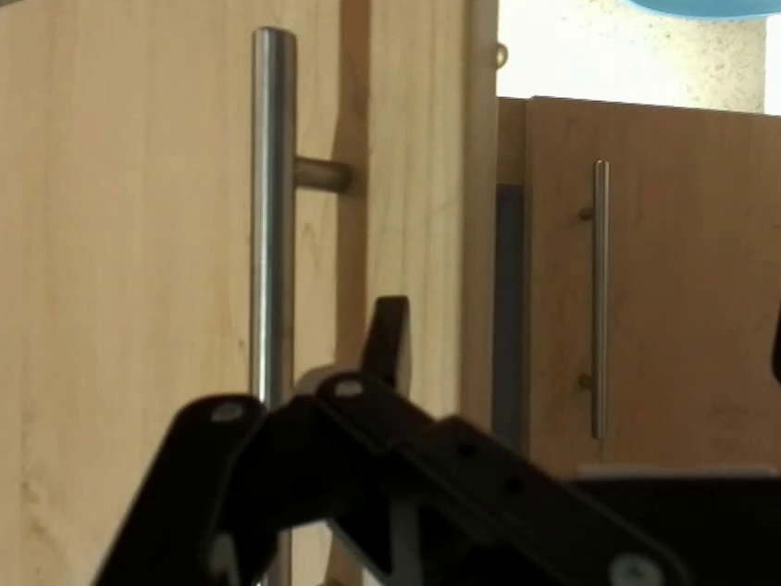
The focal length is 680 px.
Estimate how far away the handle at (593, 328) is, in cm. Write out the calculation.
Real size: about 20.2 cm
Edge pixels: (593, 437), (595, 162)
Apparent size = sqrt((595 - 593)^2 + (437 - 162)^2) = 275 px
Distance = focal length * real size / apparent size = 680 * 20.2 / 275 = 49.9 cm
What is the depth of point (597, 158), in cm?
52.7
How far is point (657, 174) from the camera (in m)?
0.541
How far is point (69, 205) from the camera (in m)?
0.299
